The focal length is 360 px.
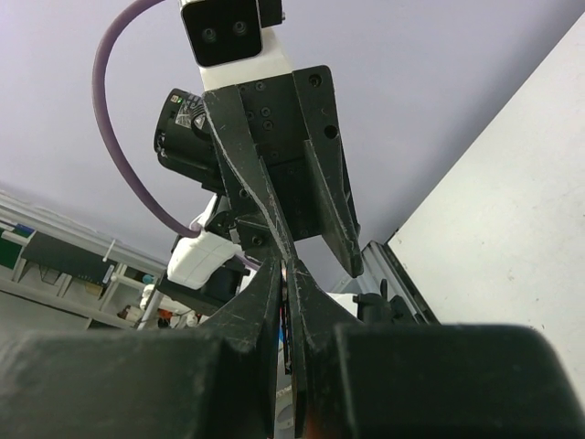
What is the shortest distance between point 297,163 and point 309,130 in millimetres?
29

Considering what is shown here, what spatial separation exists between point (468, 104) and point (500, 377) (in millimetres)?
844

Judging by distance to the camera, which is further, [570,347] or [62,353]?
[570,347]

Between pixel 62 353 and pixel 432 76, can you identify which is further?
pixel 432 76

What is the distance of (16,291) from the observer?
2.583 m

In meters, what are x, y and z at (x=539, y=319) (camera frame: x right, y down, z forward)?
(0.342, 0.139, 0.489)

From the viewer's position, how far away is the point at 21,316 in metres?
2.581

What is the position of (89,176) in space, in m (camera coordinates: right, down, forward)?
(-0.403, -0.084, 0.714)

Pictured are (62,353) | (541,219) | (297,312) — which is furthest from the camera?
(541,219)

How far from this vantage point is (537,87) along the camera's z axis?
2.184ft

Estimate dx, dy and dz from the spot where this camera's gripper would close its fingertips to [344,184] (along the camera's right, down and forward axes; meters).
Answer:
(0.032, -0.037, 0.046)

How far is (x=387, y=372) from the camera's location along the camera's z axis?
30 mm

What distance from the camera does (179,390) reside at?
0.030 metres

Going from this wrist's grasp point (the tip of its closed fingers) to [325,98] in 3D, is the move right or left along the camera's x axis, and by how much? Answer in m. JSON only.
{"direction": "right", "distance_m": 0.023}

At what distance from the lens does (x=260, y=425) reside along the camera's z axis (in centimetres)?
7.1

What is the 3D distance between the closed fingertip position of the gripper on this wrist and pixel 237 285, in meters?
0.458

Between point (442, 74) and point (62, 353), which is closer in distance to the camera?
point (62, 353)

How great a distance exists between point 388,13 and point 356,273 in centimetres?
64.6

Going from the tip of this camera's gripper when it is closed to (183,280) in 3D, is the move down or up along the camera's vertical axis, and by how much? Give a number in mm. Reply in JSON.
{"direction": "down", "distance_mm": 72}

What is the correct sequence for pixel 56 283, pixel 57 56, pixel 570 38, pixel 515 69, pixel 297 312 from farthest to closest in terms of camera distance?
pixel 56 283, pixel 515 69, pixel 570 38, pixel 57 56, pixel 297 312

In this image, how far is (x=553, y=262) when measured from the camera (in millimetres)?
506

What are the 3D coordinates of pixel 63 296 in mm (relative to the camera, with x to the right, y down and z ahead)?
(-1692, 584, 2654)

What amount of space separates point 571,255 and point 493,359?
1.936ft

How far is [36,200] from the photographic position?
0.725 m

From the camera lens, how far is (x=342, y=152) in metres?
0.197

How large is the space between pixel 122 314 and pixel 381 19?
277.0 cm

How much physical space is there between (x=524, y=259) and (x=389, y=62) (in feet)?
1.392
